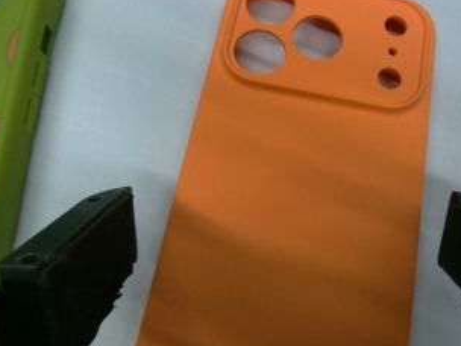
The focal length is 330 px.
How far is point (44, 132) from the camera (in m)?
0.113
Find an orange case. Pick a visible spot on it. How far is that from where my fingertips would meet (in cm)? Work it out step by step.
Where the fingertips would meet: at (280, 195), depth ~ 11.2 cm
Orange case: at (284, 278), depth ~ 9.8 cm
Forward = object depth - fingertip depth = 9.8 - 11.2 = -1.4 cm
Right of the fingertips ~ 0.0 cm
Down from the fingertips ~ 2.4 cm
Distance = sqrt(forward**2 + right**2 + down**2) = sqrt((-1.4)**2 + 0.0**2 + 2.4**2) = 2.8 cm
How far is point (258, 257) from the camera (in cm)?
9.8
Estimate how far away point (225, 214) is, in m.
0.100
